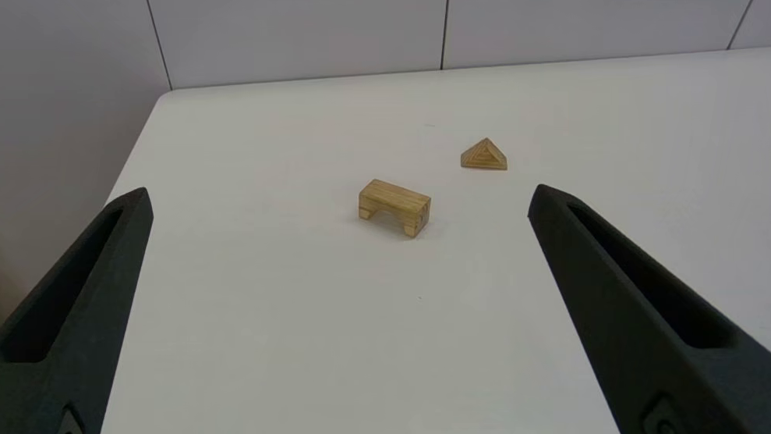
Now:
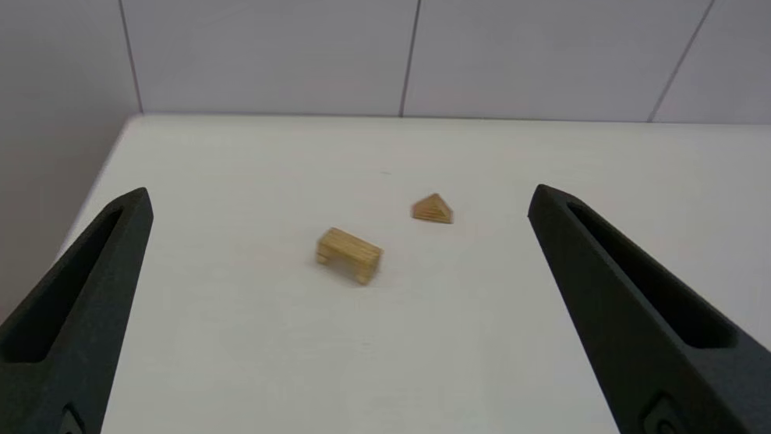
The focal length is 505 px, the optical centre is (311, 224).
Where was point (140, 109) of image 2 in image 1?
[170, 86]
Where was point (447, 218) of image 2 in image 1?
[501, 164]
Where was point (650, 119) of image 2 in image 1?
[729, 46]
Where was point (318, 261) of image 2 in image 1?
[361, 215]
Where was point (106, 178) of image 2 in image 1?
[138, 152]
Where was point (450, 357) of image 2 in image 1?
[514, 306]
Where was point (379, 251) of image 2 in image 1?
[426, 199]
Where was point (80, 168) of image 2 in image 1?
[116, 153]
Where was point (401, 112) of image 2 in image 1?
[441, 65]
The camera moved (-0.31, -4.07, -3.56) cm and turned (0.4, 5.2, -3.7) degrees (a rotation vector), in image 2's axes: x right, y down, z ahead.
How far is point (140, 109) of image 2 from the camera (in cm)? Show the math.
Same point in image 1: (170, 86)
Lens distortion: small
With the camera's turn undone = (170, 86) rotated by (-0.4, -5.2, 3.7) degrees = (129, 75)
Shift in y = 75 - 109 = -34 px
Pixels from centre = 75 - 224 = -149 px
Depth = (focal length * move down - pixels from centre * move ahead) / shift = (505 * (-4.07) - (-149) * (-3.56)) / (-34) = (-2055.35 - 530.44) / (-34) = -2585.79 / (-34) = 76.1 cm
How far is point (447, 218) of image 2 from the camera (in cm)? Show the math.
Same point in image 1: (501, 164)
Lens distortion: small
With the camera's turn undone = (501, 164) rotated by (-0.4, -5.2, 3.7) degrees = (453, 180)
Shift in y = 180 - 218 = -38 px
Pixels from centre = 180 - 224 = -44 px
Depth = (focal length * move down - pixels from centre * move ahead) / shift = (505 * (-4.07) - (-44) * (-3.56)) / (-38) = (-2055.35 - 156.64) / (-38) = -2211.99 / (-38) = 58.2 cm
